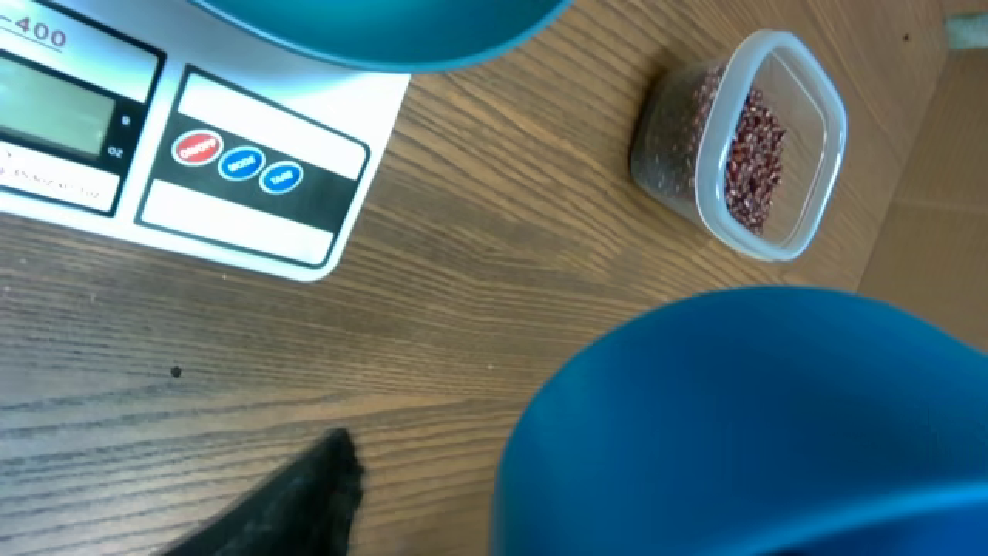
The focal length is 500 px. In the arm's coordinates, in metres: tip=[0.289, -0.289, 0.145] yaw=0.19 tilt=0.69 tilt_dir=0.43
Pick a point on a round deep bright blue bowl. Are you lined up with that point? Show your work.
Round deep bright blue bowl: at (378, 36)
Where the gripper would land if it went straight down: (273, 277)
Gap right in the picture: about 0.021 m
Gap up in the picture: about 0.084 m
Picture right, in the arm's axes = (cos(yaw), sin(yaw)) = (cos(0.19), sin(0.19)) = (0.982, 0.189)
Picture up, in the arm's axes = (-sin(yaw), cos(yaw)) = (-0.189, 0.982)
Move = gap right * picture right + gap up * picture up = 0.021 * (0.982, 0.189) + 0.084 * (-0.189, 0.982) = (0.005, 0.086) m
Target = tip + move = (0.289, -0.289) + (0.005, 0.086) = (0.294, -0.203) m
Distance to move = sqrt(0.005^2 + 0.086^2) = 0.086 m
Lined up (within 0.02 m)? 0.086 >= 0.02, so no
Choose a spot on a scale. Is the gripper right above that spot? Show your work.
Scale: at (193, 141)
Where the gripper would land if it went straight down: (273, 277)
Gap right in the picture: about -0.021 m
Gap up in the picture: about 0.053 m
Picture right, in the arm's axes = (cos(yaw), sin(yaw)) = (cos(0.19), sin(0.19)) = (0.982, 0.189)
Picture up, in the arm's axes = (-sin(yaw), cos(yaw)) = (-0.189, 0.982)
Move = gap right * picture right + gap up * picture up = -0.021 * (0.982, 0.189) + 0.053 * (-0.189, 0.982) = (-0.031, 0.048) m
Target = tip + move = (0.289, -0.289) + (-0.031, 0.048) = (0.258, -0.241) m
Distance to move = sqrt((-0.031)^2 + 0.048^2) = 0.057 m
Lined up (within 0.02 m)? 0.057 >= 0.02, so no
